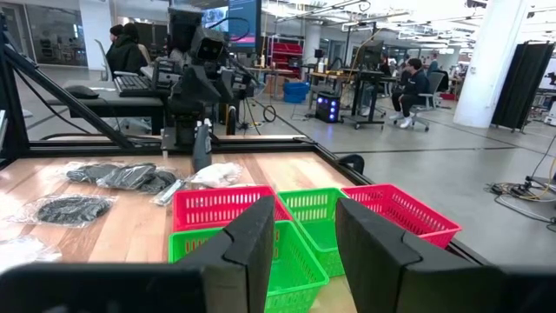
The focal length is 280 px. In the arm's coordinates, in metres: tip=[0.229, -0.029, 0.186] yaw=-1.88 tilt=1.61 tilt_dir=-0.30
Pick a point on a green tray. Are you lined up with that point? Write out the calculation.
Green tray: pixel (298, 275)
Where the gripper would land if lowered vertically: below the picture
Error right in the picture ~ 0.029 m
Error up in the picture ~ 0.182 m
Picture right, in the arm's axes = (cos(yaw), sin(yaw)) = (cos(-1.88), sin(-1.88)) = (-0.304, -0.953)
Picture up, in the arm's axes = (-sin(yaw), cos(yaw)) = (0.953, -0.304)
Move = error right * picture right + error up * picture up = 0.029 * (-0.304, -0.953) + 0.182 * (0.953, -0.304) = (0.165, -0.083) m
Target = tip + move = (0.229, -0.029) + (0.165, -0.083) = (0.394, -0.112) m
Distance to move = sqrt(0.165**2 + (-0.083)**2) = 0.185 m
Lined up (within 0.02 m)? 0.185 >= 0.02, so no
